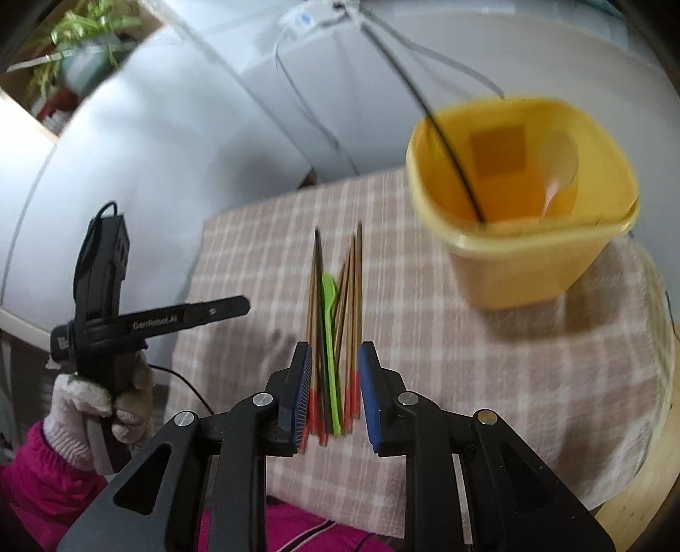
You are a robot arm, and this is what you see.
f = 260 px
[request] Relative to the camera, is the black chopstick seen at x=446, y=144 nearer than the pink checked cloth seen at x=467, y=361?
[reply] Yes.
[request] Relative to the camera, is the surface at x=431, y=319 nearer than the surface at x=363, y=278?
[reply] Yes.
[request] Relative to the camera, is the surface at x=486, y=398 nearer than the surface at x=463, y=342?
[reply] Yes.
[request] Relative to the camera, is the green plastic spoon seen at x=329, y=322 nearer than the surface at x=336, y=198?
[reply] Yes.
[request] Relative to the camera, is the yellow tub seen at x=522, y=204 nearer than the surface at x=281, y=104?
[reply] Yes.
